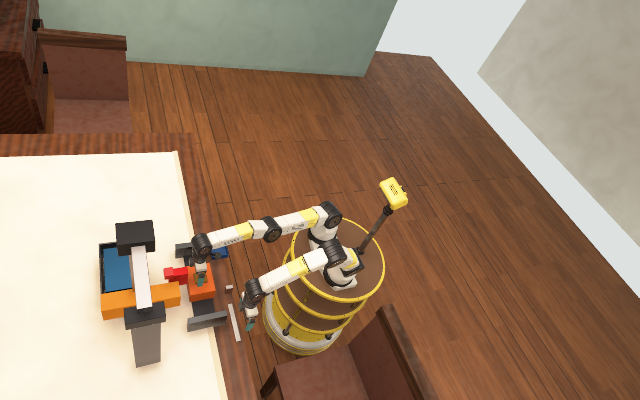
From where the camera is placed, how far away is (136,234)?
1.447 metres

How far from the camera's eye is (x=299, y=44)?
187.76 inches

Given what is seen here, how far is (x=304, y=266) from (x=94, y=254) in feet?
3.737

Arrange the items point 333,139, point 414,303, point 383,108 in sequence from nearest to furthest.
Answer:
point 414,303
point 333,139
point 383,108

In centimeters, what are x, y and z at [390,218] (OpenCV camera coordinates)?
(70.6, 18.5, 387.0)

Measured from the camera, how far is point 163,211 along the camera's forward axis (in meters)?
2.219

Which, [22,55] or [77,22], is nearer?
[22,55]

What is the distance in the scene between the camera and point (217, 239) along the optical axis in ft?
5.563

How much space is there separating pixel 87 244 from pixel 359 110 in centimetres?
370.1

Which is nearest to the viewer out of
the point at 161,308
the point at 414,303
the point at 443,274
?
the point at 161,308

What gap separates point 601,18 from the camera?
5.052m

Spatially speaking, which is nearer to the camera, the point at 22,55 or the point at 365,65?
the point at 22,55

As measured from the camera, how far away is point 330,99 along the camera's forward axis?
4916 mm

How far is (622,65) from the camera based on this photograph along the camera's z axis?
16.038ft

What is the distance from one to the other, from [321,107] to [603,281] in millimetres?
3737

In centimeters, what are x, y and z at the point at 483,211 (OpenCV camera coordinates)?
(186.0, 13.1, 439.7)

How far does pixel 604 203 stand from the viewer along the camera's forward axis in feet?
17.088

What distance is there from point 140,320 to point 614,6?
6.334 meters

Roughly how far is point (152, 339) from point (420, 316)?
91.62 inches

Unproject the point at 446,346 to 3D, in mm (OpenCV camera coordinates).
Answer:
(1023, 1185, 3126)

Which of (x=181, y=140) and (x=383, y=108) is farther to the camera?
(x=383, y=108)

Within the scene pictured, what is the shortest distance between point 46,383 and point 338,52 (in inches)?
181.59

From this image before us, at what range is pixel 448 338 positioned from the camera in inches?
125.19
